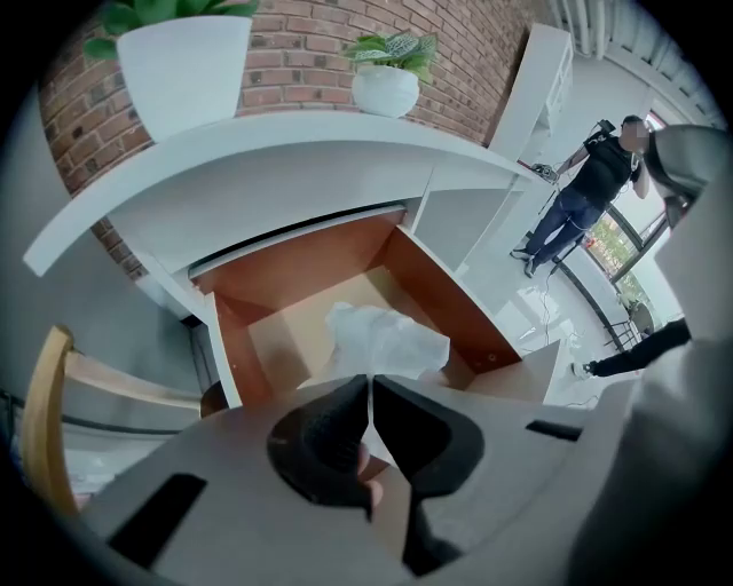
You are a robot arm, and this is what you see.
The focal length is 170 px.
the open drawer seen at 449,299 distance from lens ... 25 cm
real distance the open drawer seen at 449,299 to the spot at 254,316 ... 30 cm
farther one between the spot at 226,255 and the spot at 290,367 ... The spot at 290,367
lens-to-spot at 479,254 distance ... 134 cm
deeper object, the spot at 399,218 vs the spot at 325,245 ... The spot at 399,218
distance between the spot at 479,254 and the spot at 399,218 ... 143 cm
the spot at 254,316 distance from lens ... 24 cm
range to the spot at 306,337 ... 25 cm
